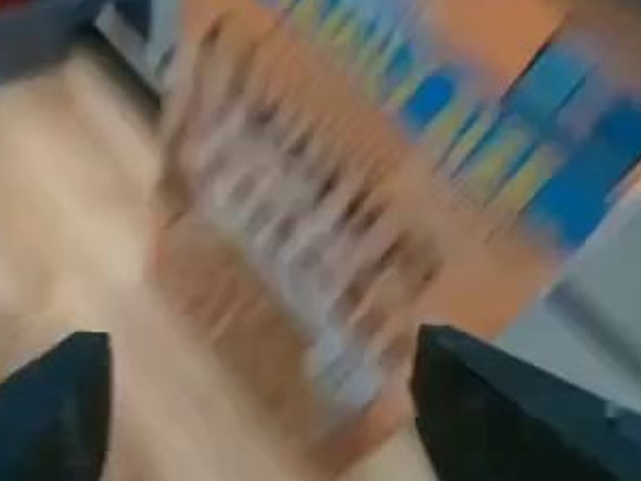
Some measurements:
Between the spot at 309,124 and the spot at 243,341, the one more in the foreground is the spot at 309,124.
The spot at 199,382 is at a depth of 0.462 metres.
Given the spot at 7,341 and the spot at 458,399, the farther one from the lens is the spot at 7,341.
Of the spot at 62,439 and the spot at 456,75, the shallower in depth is the spot at 62,439.
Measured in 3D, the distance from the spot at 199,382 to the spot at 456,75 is 0.303 metres.
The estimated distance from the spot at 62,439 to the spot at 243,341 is 0.355 metres.
